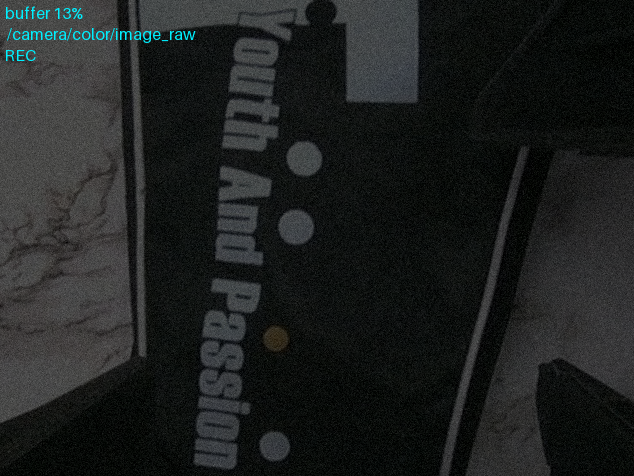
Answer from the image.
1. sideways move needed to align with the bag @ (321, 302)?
1.2cm left
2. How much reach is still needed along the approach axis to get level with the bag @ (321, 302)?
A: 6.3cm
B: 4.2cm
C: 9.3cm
A
